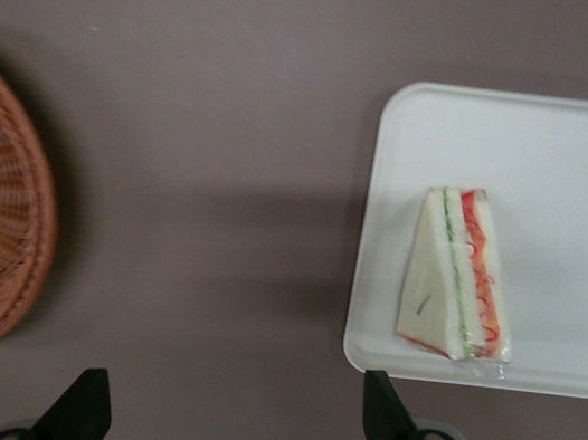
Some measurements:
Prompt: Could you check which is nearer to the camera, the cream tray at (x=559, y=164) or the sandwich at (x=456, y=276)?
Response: Pretty sure it's the sandwich.

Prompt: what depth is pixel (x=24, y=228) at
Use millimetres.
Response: Estimated at 365 millimetres.

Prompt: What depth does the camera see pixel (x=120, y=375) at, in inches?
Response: Around 16.5 inches.

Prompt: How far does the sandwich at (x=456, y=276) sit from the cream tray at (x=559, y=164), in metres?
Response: Around 0.145 metres, point to point.

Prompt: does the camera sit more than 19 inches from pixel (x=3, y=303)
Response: no

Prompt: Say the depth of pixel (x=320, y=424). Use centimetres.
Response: Pixel (x=320, y=424) sits about 43.6 centimetres away.

